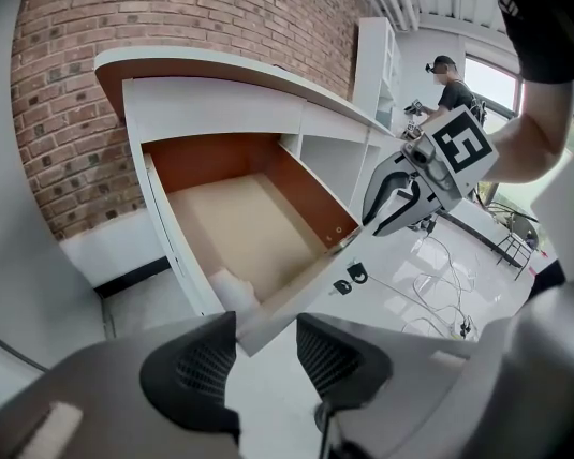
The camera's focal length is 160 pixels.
the spot at pixel x=222, y=194 distance to camera:
0.333 metres
the spot at pixel x=347, y=142 distance to camera:
0.727 metres
the spot at pixel x=246, y=169 distance to camera:
0.385 metres
the spot at pixel x=246, y=146 distance to camera:
0.336 metres
the spot at pixel x=350, y=126 distance to camera:
0.502 metres
